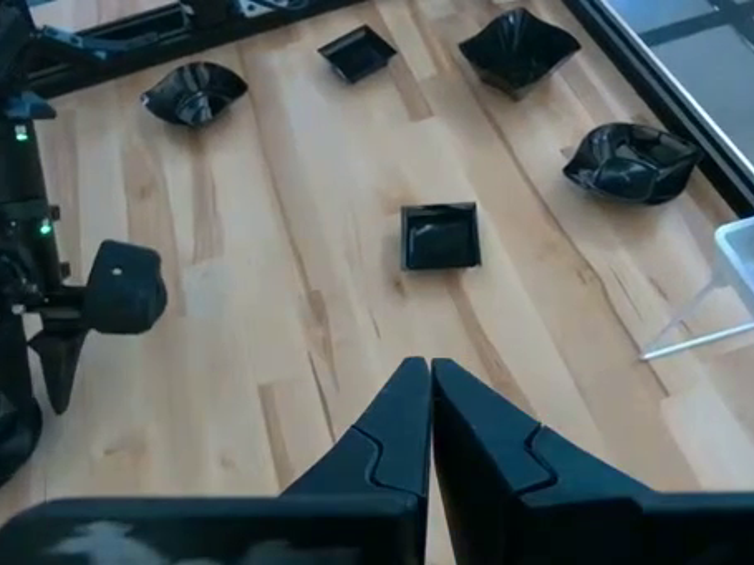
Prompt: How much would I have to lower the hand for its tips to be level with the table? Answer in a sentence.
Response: The tool tip's height over the table is 10.9 inches.

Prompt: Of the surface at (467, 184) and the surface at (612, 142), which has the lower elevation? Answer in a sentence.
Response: The one that's lower is the surface at (467, 184).

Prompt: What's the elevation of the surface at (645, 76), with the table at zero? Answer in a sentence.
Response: The surface at (645, 76) is 0.6 inches above the table.

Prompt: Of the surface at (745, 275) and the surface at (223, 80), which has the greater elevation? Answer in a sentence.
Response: The one that's higher is the surface at (745, 275).

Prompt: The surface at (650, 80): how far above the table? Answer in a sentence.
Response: The surface at (650, 80) is 0.6 inches above the table.

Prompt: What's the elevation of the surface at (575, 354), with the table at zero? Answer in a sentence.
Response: The surface at (575, 354) is 0.0 inches above the table.

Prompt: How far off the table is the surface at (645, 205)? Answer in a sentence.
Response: Measured up from the table, the surface at (645, 205) is at 0.7 inches.

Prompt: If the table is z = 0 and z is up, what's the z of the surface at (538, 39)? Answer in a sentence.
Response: Relative to the table, the height of the surface at (538, 39) is 1.2 inches.

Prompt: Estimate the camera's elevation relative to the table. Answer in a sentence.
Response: The camera is 15.1 inches above the table.

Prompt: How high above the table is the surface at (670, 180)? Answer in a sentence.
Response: The surface at (670, 180) is 1.1 inches above the table.

